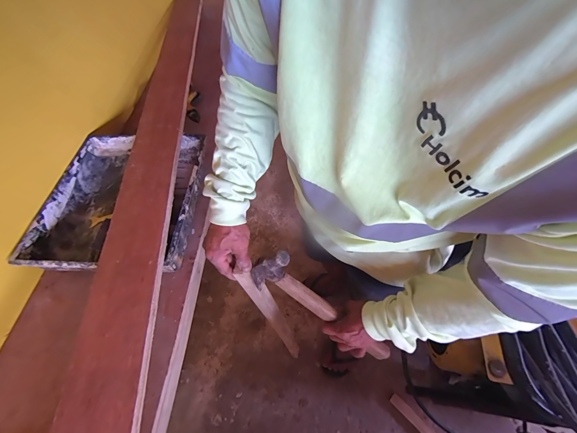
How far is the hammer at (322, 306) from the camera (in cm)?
51.3
